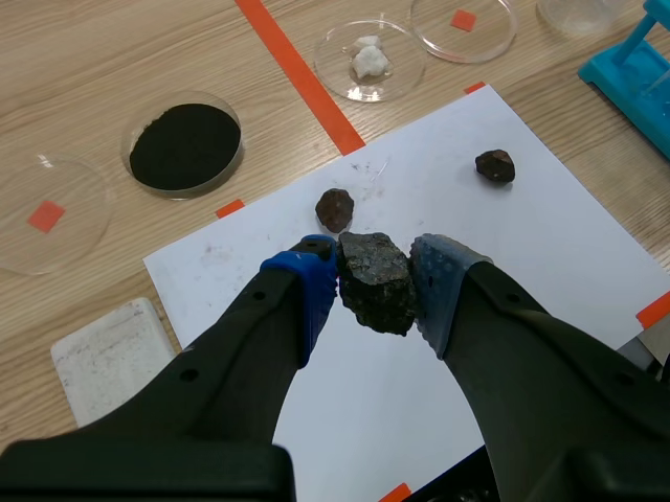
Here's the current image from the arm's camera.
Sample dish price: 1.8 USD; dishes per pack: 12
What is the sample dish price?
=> The sample dish price is 1.8 USD.
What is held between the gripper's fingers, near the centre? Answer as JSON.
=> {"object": "dark grey rock"}
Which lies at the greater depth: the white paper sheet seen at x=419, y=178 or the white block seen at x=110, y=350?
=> white paper sheet
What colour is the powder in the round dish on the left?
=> The powder is black.
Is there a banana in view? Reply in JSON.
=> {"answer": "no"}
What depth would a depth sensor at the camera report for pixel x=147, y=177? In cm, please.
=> 30.2
